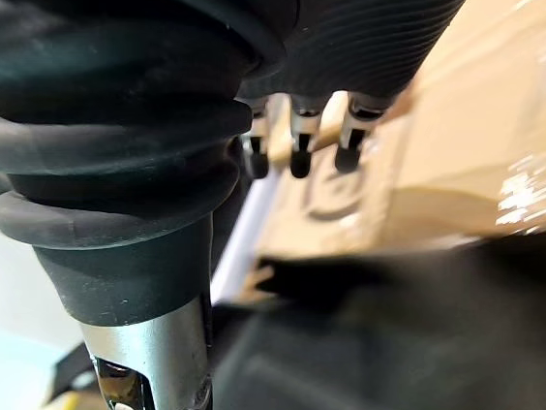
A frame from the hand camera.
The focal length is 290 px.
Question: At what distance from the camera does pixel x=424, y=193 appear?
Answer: 16 cm

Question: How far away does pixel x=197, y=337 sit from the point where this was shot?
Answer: 8 cm

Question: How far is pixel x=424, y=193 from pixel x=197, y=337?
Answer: 14 cm

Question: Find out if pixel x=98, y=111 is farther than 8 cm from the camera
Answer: no

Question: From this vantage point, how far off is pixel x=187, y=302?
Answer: 8 cm

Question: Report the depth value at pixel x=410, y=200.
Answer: 17 cm

